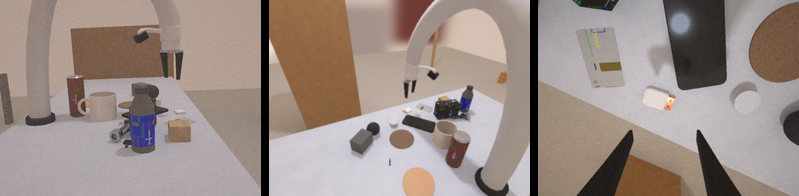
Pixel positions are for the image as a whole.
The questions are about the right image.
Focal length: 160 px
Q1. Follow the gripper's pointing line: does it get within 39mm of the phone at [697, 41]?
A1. No

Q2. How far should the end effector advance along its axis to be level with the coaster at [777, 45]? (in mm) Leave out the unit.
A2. 105

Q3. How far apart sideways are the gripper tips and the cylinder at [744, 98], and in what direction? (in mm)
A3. right 112

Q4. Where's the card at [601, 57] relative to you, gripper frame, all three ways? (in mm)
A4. left 98, up 53, forward 111

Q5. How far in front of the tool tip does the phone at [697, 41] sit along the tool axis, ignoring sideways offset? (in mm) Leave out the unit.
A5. 102

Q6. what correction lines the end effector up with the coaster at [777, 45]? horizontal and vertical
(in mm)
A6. right 147, up 71

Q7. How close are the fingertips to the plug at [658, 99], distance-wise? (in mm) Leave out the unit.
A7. 106

